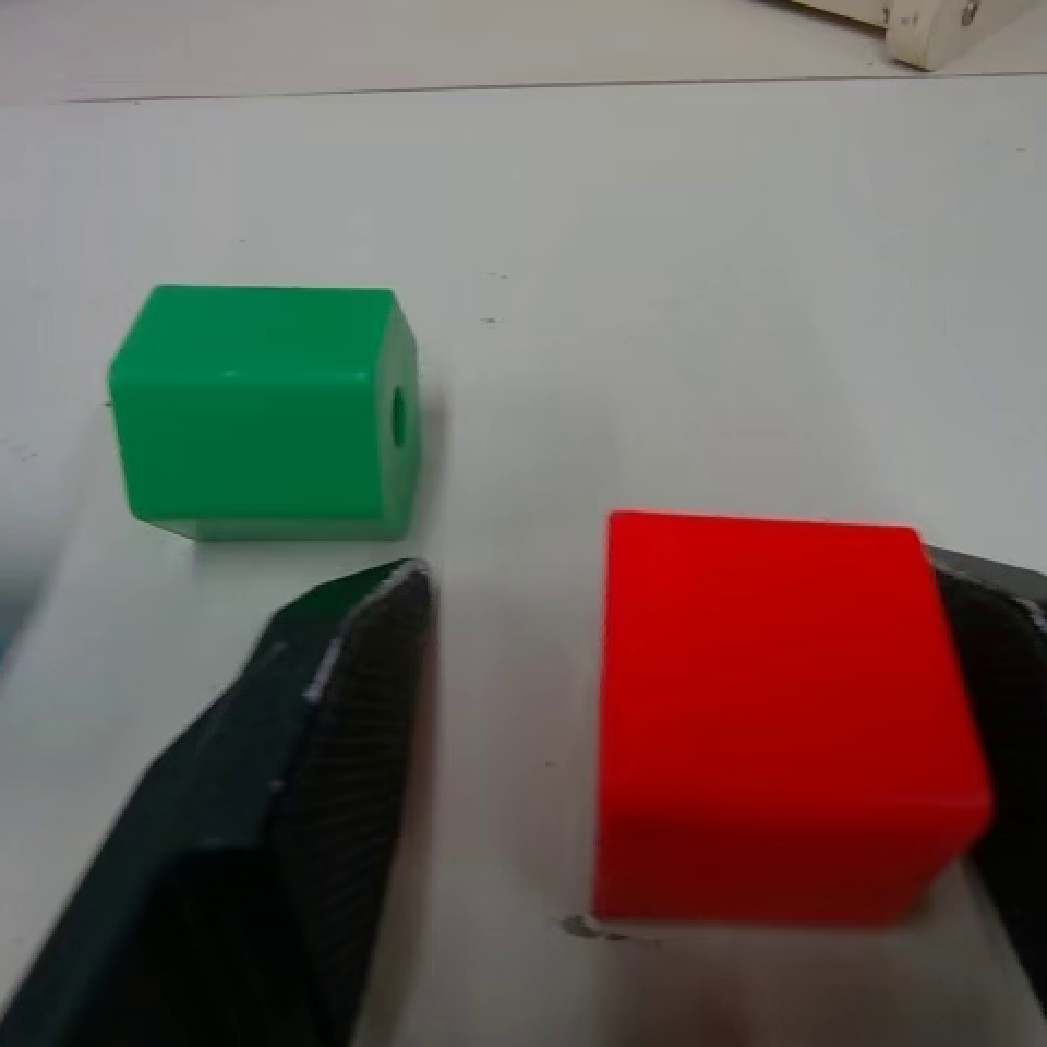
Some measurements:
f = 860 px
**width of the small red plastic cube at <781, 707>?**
Around 0.031 metres

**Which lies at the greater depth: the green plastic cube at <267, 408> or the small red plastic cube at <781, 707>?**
The green plastic cube

